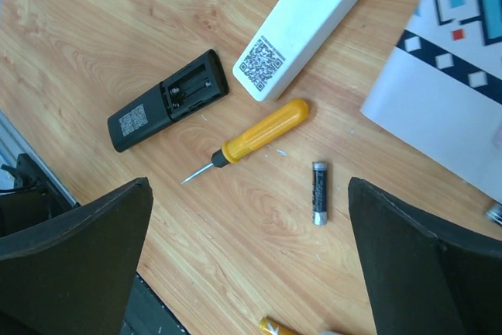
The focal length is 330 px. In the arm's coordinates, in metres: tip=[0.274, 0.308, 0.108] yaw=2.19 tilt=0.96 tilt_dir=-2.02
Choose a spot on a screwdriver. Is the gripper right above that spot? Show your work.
Screwdriver: at (292, 113)
Where the gripper would land: (316, 165)
Offset right in the picture ≈ -0.015 m
Offset up in the picture ≈ 0.035 m
Picture right, in the arm's axes = (cos(yaw), sin(yaw)) = (cos(2.19), sin(2.19)) = (-0.580, 0.814)
Picture up, in the arm's axes = (-sin(yaw), cos(yaw)) = (-0.814, -0.580)
Move = offset right × picture right + offset up × picture up = -0.015 × (-0.580, 0.814) + 0.035 × (-0.814, -0.580) = (-0.020, -0.033) m
New position = tip + move = (0.274, 0.308) + (-0.020, -0.033) = (0.254, 0.275) m
Length of the move = √((-0.020)² + (-0.033)²) = 0.039 m
Lined up (within 0.02 m)? 0.039 ≥ 0.02, so no
